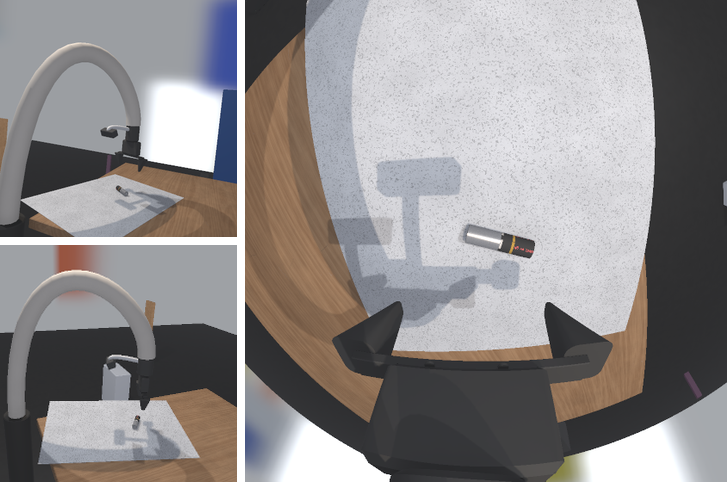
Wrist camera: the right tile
Along the viewing direction, how far away is the point at [663, 364], in inches? No need to be exact.
=> The point at [663, 364] sits about 68 inches away.
Which one is deeper in the image, the point at [660, 266] or the battery at pixel [500, 241]?
=> the point at [660, 266]
Report the point-to-point distance between the battery at pixel [500, 241] and the point at [663, 364]. Report lengths in inches. No need to be exact.
=> That's roughly 101 inches.
Let me know the depth of the point at [284, 73]. Report lengths in inches. No need to be exact.
=> Around 6 inches.
Out of the point at [557, 207] and the point at [654, 250], which one is the farther away?
=> The point at [654, 250] is the farther one.
Tell me if the point at [523, 126] is nearer to the camera than 4 inches. Write 1 for yes and 0 for no.
=> 0
How far away does the point at [598, 285] sit from the point where this was shot, in inches? No need to be exact.
=> Looks like 11 inches.
